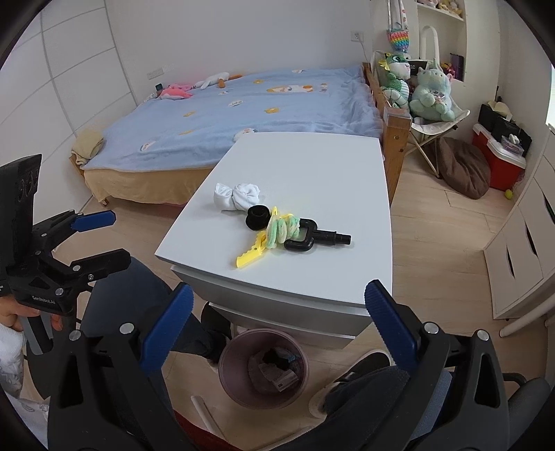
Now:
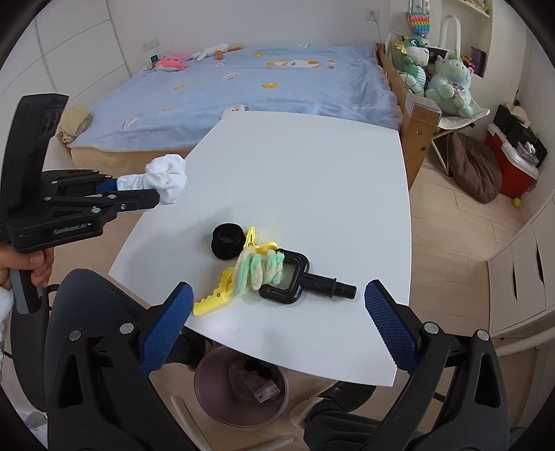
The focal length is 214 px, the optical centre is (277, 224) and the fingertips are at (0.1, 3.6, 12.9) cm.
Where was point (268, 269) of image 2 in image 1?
[290, 226]
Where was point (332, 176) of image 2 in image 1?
[328, 173]
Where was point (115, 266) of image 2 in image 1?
[160, 247]
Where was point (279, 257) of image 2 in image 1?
[296, 219]
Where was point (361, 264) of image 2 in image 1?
[353, 225]
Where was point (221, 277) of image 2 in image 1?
[256, 237]
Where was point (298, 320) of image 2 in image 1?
[313, 262]
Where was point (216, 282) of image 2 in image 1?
[252, 242]
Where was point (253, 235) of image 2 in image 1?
[276, 211]
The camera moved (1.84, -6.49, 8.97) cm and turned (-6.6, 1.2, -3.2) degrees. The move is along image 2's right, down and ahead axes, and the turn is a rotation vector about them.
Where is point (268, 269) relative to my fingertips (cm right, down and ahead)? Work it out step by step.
Same point in image 1: (290, 226)
Lens distortion: small
Corrected for the turn = (290, 226) rotated by (6.6, -1.2, 3.2) degrees = (286, 202)
Shift in y = 202 - 269 = -67 px
Pixels from centre = 202 - 224 = -22 px
Depth = (focal length · move down - pixels from centre · move ahead) / shift = (214 · (-6.49) - (-22) · 8.97) / (-67) = (-1388.86 - (-197.34)) / (-67) = -1191.52 / (-67) = 17.8 cm
Right of the camera = (x - centre x) · depth / focal length = (268 - 277) · 17.8 / 214 = -0.7 cm
Down from the camera = (y - centre y) · depth / focal length = (269 - 224) · 17.8 / 214 = 3.7 cm
Offset = (right, down, depth) - fingertips = (-0.7, 3.7, 17.8) - (0.1, 3.6, 12.9) = (-0.8, 0.1, 4.9) cm
Between the fingers? no
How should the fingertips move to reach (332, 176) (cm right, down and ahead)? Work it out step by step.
Same point in image 1: (328, 173)
Lens distortion: small
Corrected for the turn = (328, 173) rotated by (6.6, -1.2, 3.2) degrees = (328, 149)
Shift in y = 149 - 176 = -27 px
Pixels from centre = 149 - 224 = -75 px
Depth = (focal length · move down - pixels from centre · move ahead) / shift = (214 · (-6.49) - (-75) · 8.97) / (-27) = (-1388.86 - (-672.75)) / (-27) = -716.11 / (-27) = 26.5 cm
Right of the camera ≈ 7.2 cm
Down from the camera ≈ -6.3 cm
Offset = (right, down, depth) - fingertips = (7.2, -6.3, 26.5) - (0.1, 3.6, 12.9) = (7.1, -9.9, 13.6) cm
Between the fingers? no
